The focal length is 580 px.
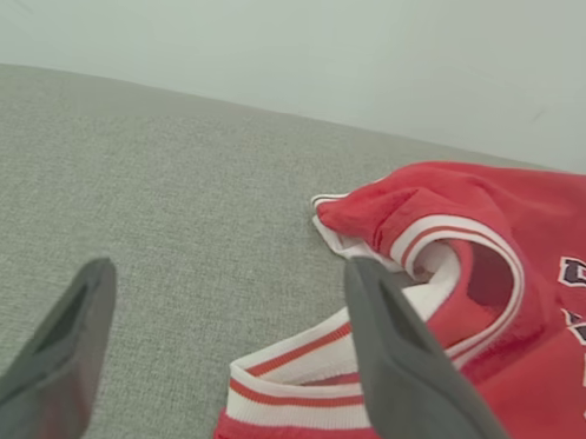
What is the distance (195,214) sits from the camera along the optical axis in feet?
1.003

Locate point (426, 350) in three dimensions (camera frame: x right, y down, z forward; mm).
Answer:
(20, 20, 91)

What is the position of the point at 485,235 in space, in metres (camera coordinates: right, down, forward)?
(0.077, 0.007, 0.243)

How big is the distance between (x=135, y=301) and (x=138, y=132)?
17.0 centimetres

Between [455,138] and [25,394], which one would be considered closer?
[25,394]

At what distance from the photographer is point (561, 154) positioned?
2.226ft

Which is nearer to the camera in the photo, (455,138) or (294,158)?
(294,158)

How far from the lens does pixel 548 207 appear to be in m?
0.313

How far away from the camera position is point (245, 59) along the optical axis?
24.58 inches

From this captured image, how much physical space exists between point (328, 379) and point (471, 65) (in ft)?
1.665

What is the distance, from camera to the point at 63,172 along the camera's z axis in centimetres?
32.2

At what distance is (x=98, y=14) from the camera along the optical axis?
599 mm

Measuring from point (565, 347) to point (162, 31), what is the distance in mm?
513

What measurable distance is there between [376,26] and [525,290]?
433mm

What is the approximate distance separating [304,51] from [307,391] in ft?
1.584

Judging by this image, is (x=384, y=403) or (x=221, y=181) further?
(x=221, y=181)

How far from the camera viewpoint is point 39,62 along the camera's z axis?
0.625 m

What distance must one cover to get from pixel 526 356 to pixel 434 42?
17.74 inches

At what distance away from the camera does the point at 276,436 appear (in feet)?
0.662

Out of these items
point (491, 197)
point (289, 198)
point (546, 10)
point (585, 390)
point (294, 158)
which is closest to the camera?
point (585, 390)

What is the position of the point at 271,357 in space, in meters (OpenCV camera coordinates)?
(-0.007, 0.048, 0.200)

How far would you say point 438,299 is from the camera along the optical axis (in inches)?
8.48

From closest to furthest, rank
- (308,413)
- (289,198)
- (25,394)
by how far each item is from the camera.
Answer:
1. (25,394)
2. (308,413)
3. (289,198)
